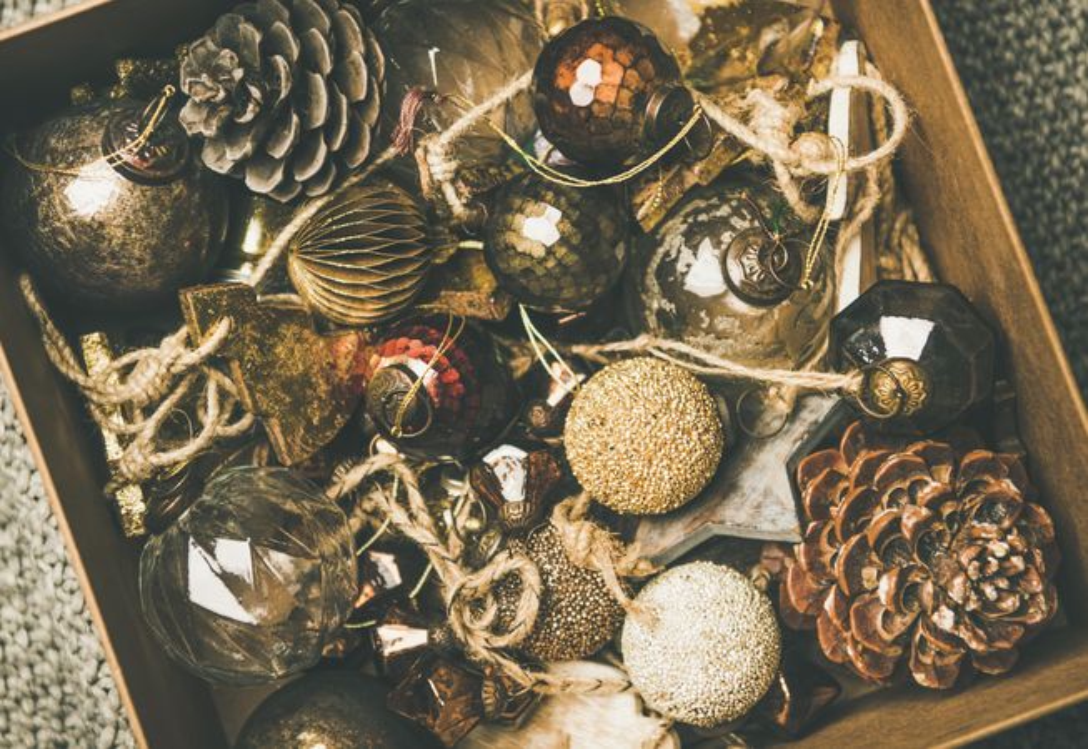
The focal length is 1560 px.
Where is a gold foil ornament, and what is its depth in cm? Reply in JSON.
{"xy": [282, 365], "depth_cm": 57.3}
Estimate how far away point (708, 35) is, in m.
0.593
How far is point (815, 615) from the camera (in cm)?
57.3
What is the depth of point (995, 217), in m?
0.551
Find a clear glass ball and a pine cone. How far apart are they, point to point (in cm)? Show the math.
Clear glass ball: pixel (250, 578), depth ~ 54.9 cm
Pine cone: pixel (918, 560), depth ~ 55.2 cm
Offset across the image ~ 23.6 cm
Depth offset = 55.2 - 54.9 = 0.3 cm
Total distance = sqrt(offset across the image**2 + depth offset**2) = sqrt(23.6**2 + 0.3**2) = 23.6 cm
